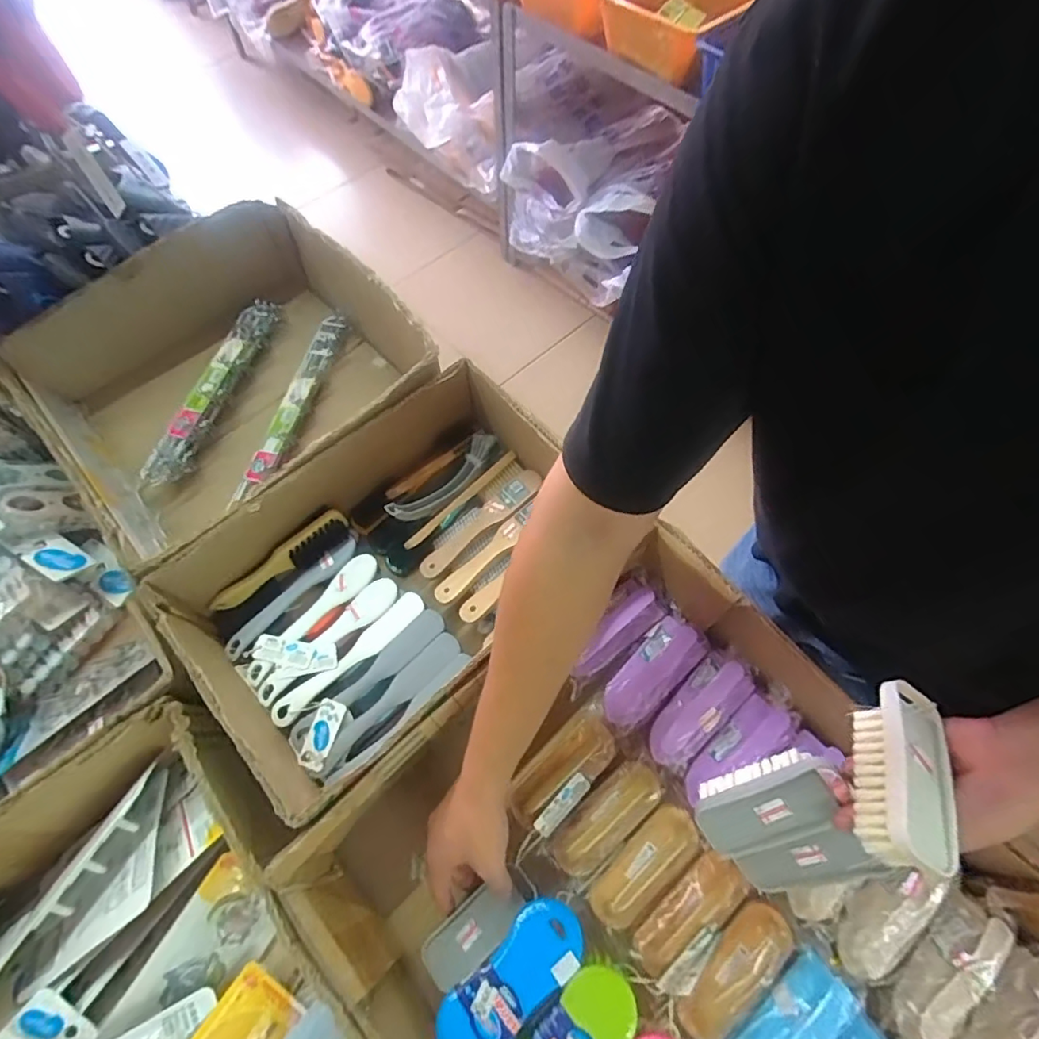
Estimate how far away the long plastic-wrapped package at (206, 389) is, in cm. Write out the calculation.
Opposite edges: (270, 302), (153, 492)
Physical size across the line of sight ~ 32.4 cm
Size in pixels = sqrt((270 - 153)**2 + (492 - 302)**2) = 223 px
Focal length ~ 550 px
Distance from the camera = focal length * physical size / size in pixels = 550 * 32.4 / 223 = 79.9 cm
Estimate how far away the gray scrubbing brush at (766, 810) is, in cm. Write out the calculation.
Opposite edges: (698, 826), (837, 777)
Physical size across the line of sight ~ 12.0 cm
Size in pixels = sqrt((837 - 698)**2 + (826 - 777)**2) = 147 px
Distance from the camera = focal length * physical size / size in pixels = 550 * 12.0 / 147 = 44.9 cm
